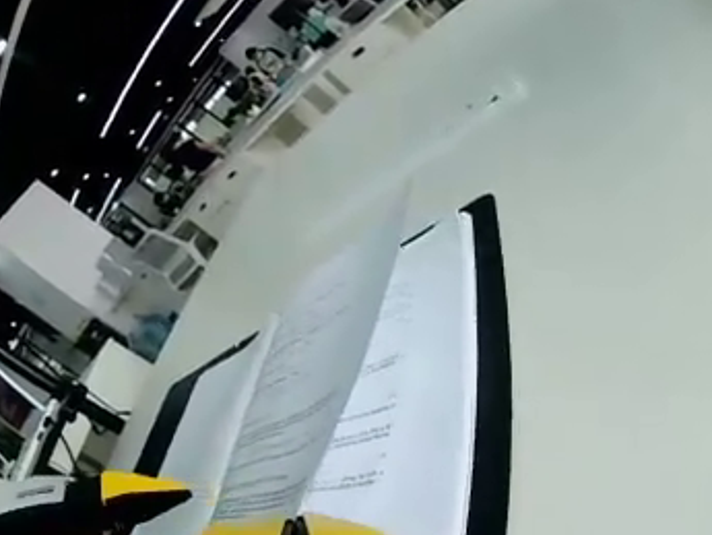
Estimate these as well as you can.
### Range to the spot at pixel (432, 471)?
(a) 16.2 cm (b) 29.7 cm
a

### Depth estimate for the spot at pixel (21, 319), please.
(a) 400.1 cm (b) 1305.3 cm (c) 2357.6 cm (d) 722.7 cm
a

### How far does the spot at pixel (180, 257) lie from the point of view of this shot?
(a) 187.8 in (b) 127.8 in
b

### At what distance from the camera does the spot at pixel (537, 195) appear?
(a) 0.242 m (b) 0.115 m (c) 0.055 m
a

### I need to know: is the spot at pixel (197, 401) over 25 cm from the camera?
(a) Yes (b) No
a

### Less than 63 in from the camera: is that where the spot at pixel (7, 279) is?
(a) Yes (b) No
b

